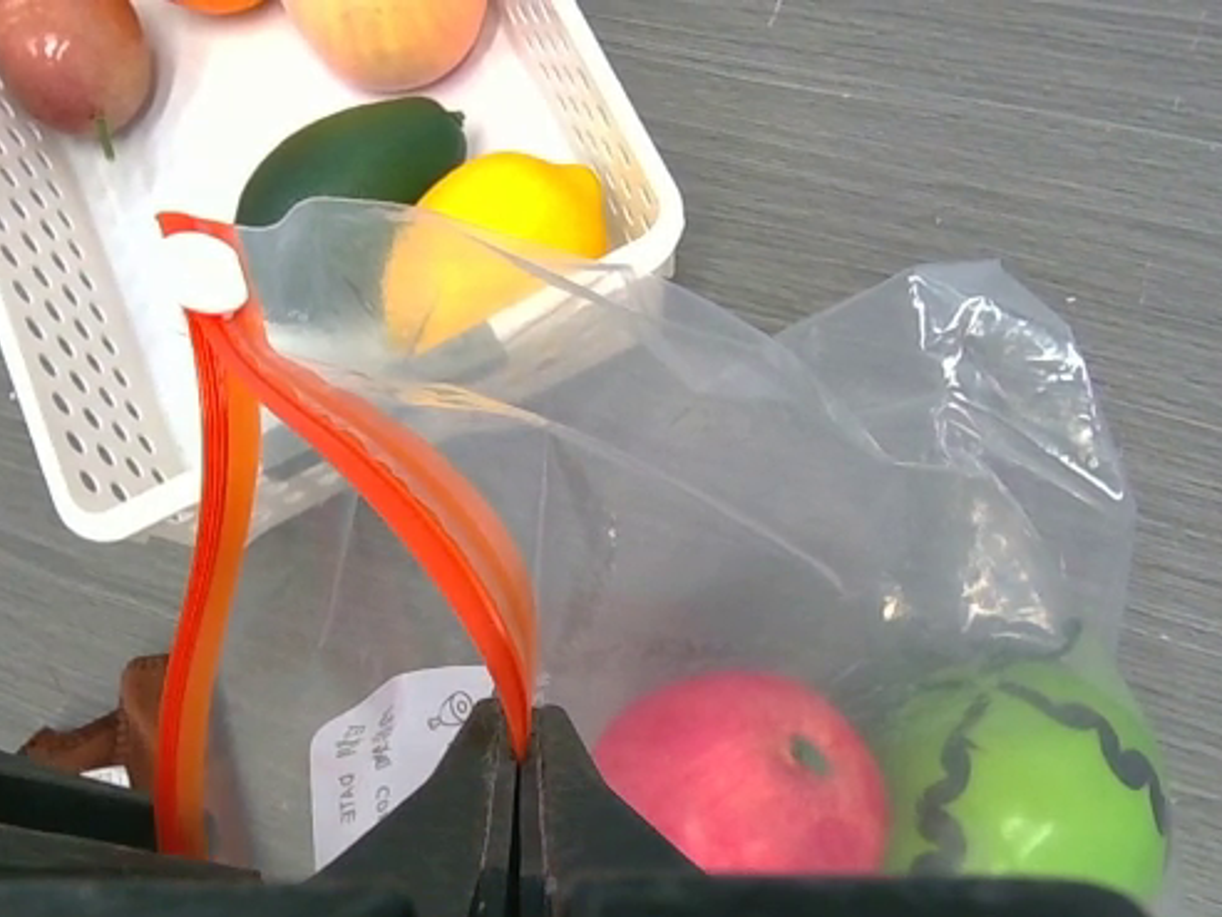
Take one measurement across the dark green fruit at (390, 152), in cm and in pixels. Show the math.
True size ≈ 7.5 cm
Endpoints: (255, 172), (466, 142)
Size in pixels = sqrt((466 - 255)^2 + (172 - 142)^2) = 213 px
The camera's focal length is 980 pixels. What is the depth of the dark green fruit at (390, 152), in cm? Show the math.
Distance = focal length * true size / size in pixels = 980 * 7.5 / 213 = 34.5 cm
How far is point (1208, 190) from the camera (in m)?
0.332
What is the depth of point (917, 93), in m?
0.355
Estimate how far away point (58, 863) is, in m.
0.164
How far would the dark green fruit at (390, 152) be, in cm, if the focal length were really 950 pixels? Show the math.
Distance = focal length * true size / size in pixels = 950 * 7.5 / 213 = 33.5 cm
